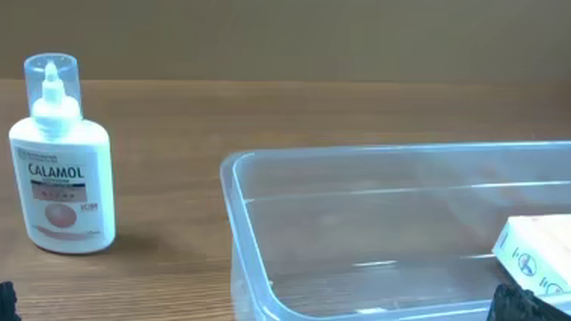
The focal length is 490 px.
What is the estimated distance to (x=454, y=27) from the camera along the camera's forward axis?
0.666 meters

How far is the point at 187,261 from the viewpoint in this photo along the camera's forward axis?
0.348m

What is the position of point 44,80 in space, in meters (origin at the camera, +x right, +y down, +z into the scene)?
(-0.141, -0.047, 0.275)

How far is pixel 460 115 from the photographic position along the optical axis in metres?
0.620

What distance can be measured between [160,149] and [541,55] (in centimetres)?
57.3

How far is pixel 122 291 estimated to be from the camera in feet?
1.040

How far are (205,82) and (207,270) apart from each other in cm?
33.0

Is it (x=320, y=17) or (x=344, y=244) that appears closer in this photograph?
(x=344, y=244)

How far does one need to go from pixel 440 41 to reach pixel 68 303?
0.567 meters

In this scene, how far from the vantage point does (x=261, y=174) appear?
0.299 m

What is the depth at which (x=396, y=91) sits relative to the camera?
664 mm

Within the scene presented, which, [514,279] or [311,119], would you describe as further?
[311,119]

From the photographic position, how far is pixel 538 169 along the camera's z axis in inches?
14.20

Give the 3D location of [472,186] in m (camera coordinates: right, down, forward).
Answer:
(0.131, 0.018, 0.354)

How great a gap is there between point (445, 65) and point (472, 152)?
389 millimetres

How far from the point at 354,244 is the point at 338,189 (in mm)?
55

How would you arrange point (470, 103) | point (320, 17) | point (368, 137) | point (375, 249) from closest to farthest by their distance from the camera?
point (375, 249), point (368, 137), point (320, 17), point (470, 103)

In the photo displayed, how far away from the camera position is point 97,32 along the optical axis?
1.835 feet

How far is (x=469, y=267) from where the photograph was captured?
380mm

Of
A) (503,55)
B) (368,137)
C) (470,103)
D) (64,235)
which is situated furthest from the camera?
(503,55)

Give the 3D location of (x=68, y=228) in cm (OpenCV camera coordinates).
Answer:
(-14.7, 4.6, 32.4)

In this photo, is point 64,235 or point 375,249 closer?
point 64,235

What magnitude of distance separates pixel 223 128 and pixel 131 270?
0.717 ft
